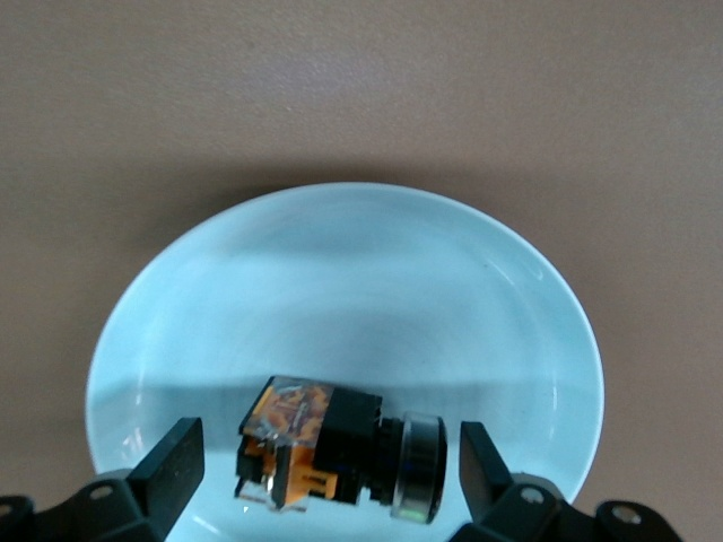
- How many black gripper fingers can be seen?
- Two fingers
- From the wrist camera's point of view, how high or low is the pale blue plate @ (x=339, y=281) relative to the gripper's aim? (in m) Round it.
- 0.06 meters up
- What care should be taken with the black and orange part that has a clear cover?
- Avoid squeezing the clear cover
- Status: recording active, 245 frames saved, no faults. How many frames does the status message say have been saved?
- 245 frames
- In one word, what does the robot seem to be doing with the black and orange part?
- Grasping
